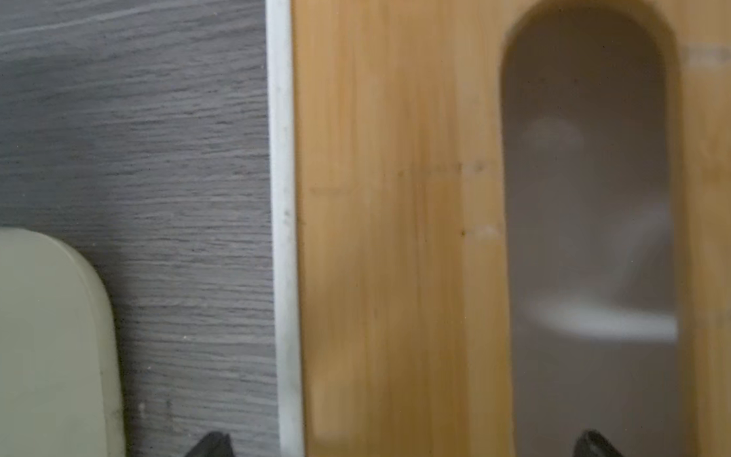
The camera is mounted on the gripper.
Q1. Hey, which is nearer the camera, the smaller white bamboo-lidded box at column 402, row 185 or the spot at pixel column 101, row 268?
A1. the smaller white bamboo-lidded box at column 402, row 185

Q2. Find the real distance, not the image one, between the spot at pixel column 177, row 302 and the smaller white bamboo-lidded box at column 402, row 185. (Unit: cm)
A2. 12.8 centimeters

Q3. From where the camera is, is the spot at pixel column 350, row 10 the more distant one compared to the spot at pixel column 177, row 302? Reply YES or NO.
A3. NO

